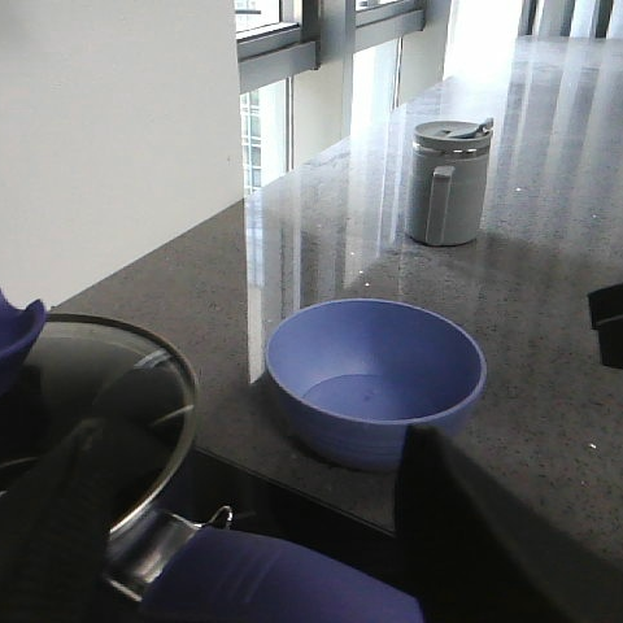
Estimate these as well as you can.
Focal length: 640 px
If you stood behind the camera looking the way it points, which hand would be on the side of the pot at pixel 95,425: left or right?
Left.

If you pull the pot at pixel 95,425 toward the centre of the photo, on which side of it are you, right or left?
Right.

